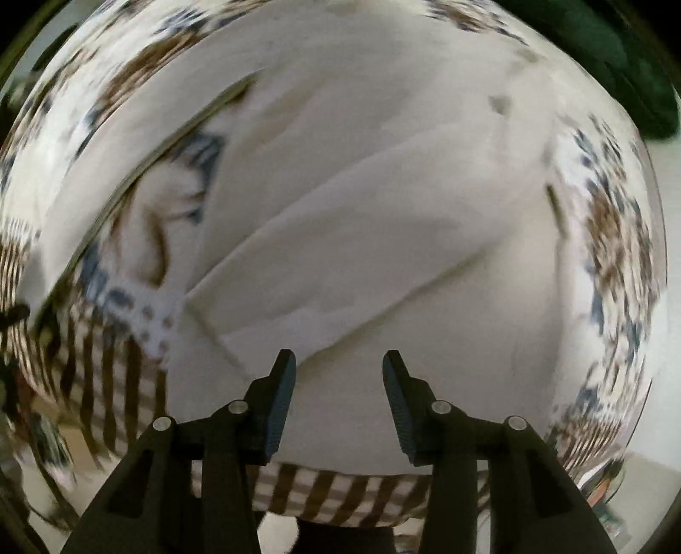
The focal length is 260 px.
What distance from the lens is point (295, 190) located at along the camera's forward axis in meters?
0.162

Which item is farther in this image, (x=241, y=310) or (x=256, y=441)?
(x=241, y=310)

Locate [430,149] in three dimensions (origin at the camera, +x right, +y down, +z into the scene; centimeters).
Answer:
(6.8, -10.8, 17.2)

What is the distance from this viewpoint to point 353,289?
0.560 ft

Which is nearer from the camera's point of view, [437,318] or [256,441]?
[256,441]

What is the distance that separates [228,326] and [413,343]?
12.5 centimetres

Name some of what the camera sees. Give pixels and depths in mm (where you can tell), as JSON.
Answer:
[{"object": "dark green cloth", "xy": [617, 56]}, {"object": "pale grey-white garment", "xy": [383, 213], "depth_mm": 170}]

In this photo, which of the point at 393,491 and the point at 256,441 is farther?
the point at 393,491

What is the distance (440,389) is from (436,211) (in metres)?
0.125

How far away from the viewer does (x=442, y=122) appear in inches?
6.81

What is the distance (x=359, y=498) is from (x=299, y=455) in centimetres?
6.8

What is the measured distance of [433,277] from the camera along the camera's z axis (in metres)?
0.174

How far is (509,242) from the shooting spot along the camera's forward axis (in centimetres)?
17.8

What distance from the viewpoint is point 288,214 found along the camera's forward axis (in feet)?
0.538

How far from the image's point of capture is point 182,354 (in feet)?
0.552

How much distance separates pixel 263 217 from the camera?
163mm

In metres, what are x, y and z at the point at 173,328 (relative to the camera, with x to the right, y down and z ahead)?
(-0.123, 0.026, 0.168)

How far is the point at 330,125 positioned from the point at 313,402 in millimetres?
193
